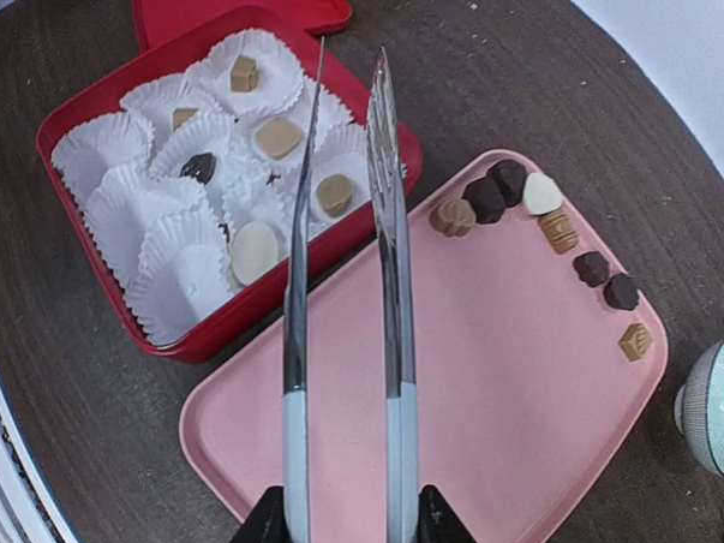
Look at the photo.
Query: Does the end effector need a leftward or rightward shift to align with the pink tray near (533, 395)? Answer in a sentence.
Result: For the pink tray, it's right.
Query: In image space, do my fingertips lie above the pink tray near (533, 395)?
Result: No.
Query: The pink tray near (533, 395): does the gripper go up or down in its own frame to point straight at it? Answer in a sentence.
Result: Move down.
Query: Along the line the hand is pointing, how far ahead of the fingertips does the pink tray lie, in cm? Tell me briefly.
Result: Approximately 13.1 cm.
